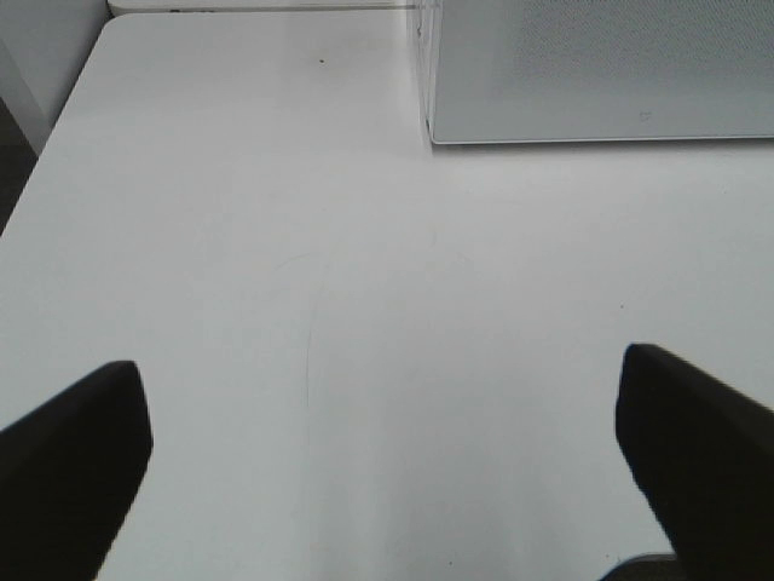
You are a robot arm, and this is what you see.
teleop check: sideways distance from claw to the microwave at (514, 72)? In cm, please. right by 10.5
Teleop check — nudging the hand 61 cm forward, would it still be short of the microwave at (514, 72)? no
According to the camera on the gripper, do we move up or down to point at the microwave at (514, 72)? up
